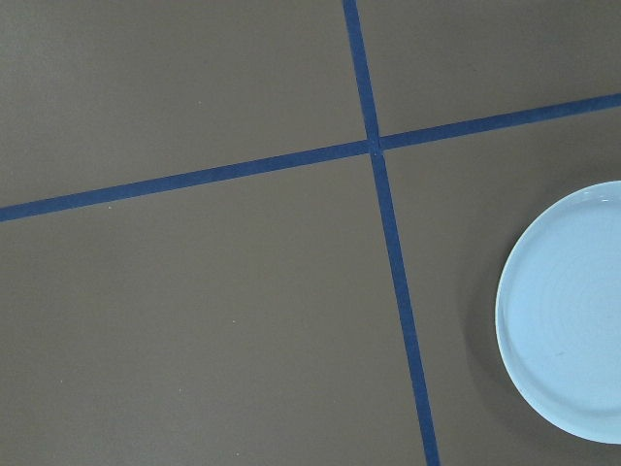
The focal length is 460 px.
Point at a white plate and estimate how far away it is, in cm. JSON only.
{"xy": [559, 288], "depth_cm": 33.6}
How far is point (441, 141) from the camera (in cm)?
33.7
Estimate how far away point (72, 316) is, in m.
0.341
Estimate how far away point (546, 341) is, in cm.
33.7
